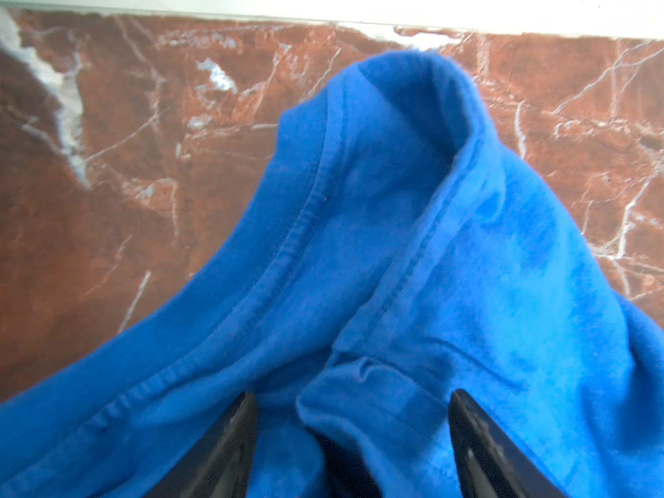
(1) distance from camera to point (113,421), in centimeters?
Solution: ~9.3 cm
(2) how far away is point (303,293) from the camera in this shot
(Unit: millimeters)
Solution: ~98 mm
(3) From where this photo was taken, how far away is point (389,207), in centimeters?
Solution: ~10.4 cm
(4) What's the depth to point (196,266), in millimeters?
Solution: ~101 mm
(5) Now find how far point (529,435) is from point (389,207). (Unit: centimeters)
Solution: ~9.4 cm
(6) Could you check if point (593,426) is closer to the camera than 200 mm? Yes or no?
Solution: yes
